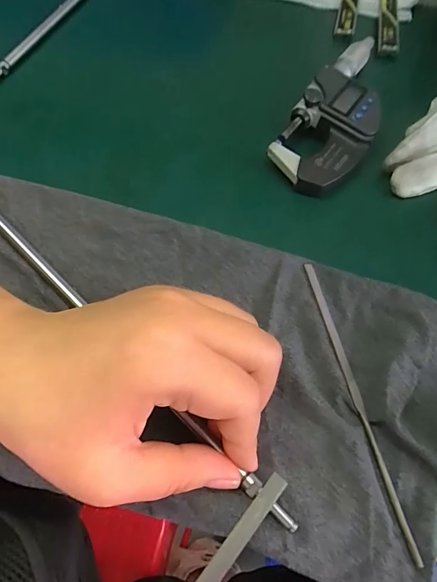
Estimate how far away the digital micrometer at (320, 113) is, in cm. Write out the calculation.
Edge pixels: (373, 38), (283, 175)
Real size: about 11.1 cm
Size in pixels = sqrt((373 - 283)^2 + (175 - 38)^2) = 164 px
Focal length: about 380 px
Depth = focal length * real size / size in pixels = 380 * 11.1 / 164 = 25.7 cm
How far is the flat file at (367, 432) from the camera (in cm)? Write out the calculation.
Edge pixels: (305, 262), (419, 568)
Real size: about 15.5 cm
Size in pixels = sqrt((419 - 305)^2 + (568 - 262)^2) = 327 px
Depth = focal length * real size / size in pixels = 380 * 15.5 / 327 = 18.0 cm
